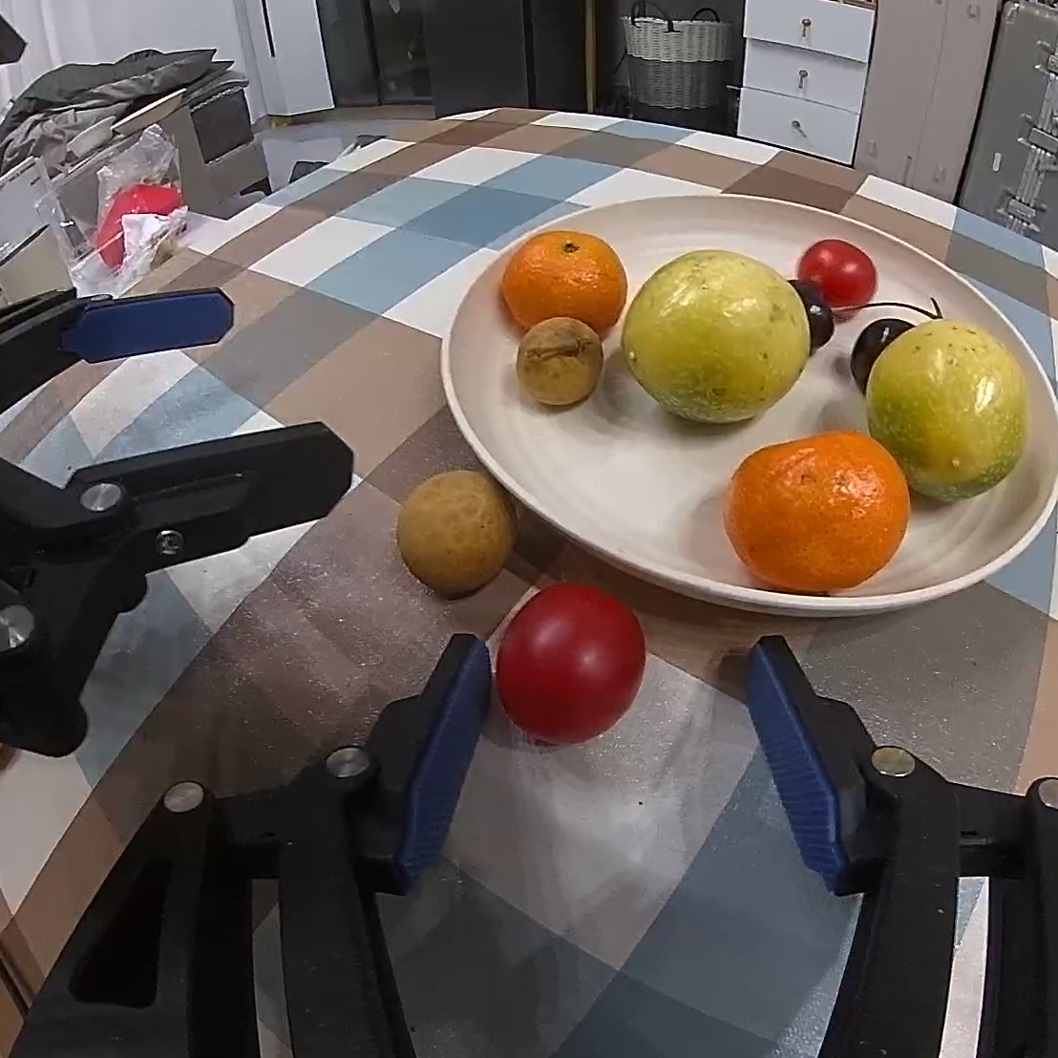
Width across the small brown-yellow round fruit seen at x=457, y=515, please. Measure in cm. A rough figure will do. ~3 centimetres
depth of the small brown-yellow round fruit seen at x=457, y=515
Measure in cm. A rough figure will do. ~14 centimetres
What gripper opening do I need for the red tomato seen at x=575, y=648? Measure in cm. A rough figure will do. ~3 centimetres
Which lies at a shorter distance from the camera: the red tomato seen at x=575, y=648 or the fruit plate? the red tomato
